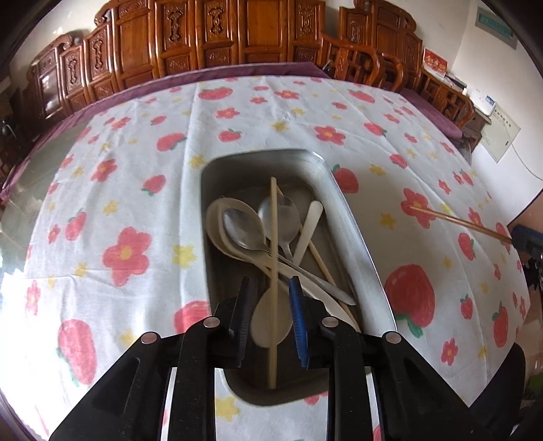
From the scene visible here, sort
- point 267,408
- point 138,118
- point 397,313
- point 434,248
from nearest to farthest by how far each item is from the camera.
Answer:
point 267,408
point 397,313
point 434,248
point 138,118

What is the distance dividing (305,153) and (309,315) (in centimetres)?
16.5

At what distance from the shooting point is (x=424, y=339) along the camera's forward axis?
0.515 ft

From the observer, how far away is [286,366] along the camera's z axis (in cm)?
14.8

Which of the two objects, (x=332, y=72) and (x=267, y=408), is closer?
(x=267, y=408)

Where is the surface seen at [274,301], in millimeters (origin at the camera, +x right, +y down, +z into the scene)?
(3, 54, 155)

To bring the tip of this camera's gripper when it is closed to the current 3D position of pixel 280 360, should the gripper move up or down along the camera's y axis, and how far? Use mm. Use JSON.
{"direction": "down", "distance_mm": 74}

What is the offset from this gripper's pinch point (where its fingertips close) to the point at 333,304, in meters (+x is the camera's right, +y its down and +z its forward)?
(0.049, 0.024, 0.022)

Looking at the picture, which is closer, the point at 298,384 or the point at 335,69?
the point at 298,384

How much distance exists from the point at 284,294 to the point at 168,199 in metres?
0.173

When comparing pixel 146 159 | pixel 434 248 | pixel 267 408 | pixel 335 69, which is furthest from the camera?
pixel 335 69

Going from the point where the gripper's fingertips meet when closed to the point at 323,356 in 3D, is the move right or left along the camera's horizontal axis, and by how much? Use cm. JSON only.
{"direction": "right", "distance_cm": 2.0}

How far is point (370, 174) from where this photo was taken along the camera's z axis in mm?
270

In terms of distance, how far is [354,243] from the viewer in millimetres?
164

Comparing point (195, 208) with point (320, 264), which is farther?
point (195, 208)

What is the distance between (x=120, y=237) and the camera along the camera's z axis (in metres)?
0.197

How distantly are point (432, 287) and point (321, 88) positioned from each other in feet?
1.634

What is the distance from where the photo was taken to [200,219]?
5.94 inches

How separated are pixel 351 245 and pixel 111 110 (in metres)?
0.644

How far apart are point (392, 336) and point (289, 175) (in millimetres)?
194

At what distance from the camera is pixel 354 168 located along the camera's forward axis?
273mm

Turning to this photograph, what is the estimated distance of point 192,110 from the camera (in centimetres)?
33.7

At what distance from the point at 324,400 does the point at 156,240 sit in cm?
22.7

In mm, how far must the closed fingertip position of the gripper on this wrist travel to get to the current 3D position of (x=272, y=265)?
38

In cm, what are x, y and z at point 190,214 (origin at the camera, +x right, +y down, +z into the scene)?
(-8.9, -1.7, 21.7)

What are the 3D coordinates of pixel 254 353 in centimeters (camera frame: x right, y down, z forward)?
(-1.4, 10.1, 15.1)

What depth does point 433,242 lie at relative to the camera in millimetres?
219
